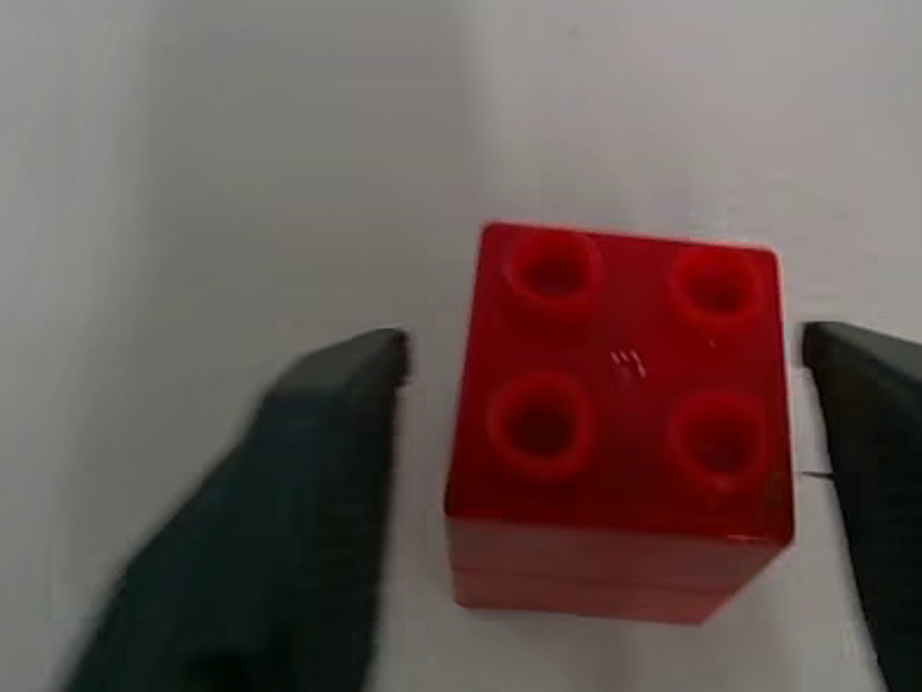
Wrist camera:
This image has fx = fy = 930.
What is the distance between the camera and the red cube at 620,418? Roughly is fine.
9 centimeters
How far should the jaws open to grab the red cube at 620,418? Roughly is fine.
3 centimeters
